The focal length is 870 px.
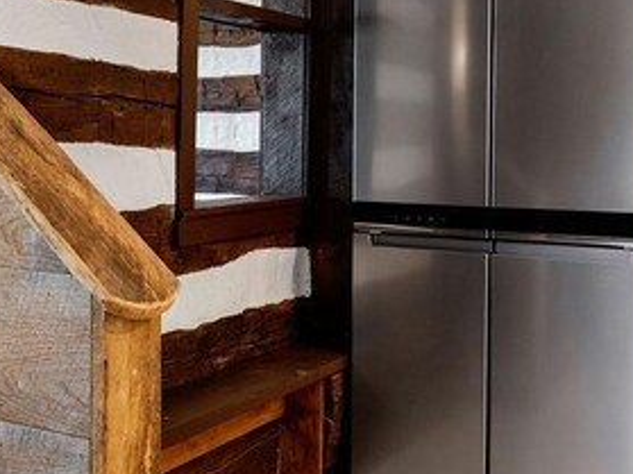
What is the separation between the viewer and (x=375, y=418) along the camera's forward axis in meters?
2.96

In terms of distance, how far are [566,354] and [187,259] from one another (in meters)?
1.14

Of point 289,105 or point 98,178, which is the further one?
point 289,105

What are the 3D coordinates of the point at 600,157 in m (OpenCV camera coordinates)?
(0.82, -0.23, 2.52)

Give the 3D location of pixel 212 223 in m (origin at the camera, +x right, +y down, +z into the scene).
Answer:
(-0.31, -0.04, 2.56)

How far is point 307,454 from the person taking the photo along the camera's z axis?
9.82 ft

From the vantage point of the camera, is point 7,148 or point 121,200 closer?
point 7,148

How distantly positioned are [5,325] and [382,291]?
161 centimetres

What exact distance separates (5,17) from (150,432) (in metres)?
0.95

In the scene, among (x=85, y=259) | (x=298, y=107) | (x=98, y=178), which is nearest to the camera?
(x=85, y=259)

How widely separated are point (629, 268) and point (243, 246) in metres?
1.16

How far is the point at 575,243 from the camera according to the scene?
257cm

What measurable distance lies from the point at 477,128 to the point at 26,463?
1.72 m

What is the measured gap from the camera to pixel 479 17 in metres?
2.67

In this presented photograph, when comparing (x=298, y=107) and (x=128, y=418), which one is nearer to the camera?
(x=128, y=418)

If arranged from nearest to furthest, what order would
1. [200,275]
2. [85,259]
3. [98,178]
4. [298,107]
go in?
[85,259] < [98,178] < [200,275] < [298,107]

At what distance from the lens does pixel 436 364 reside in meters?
2.82

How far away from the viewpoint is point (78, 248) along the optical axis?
4.61ft

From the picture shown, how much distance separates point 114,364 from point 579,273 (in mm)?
1595

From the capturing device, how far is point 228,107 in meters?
3.70

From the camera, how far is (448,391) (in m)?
2.80

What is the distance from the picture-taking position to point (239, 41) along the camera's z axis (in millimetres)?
3673

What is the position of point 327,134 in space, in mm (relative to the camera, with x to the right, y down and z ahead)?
(39, -365, 3084)
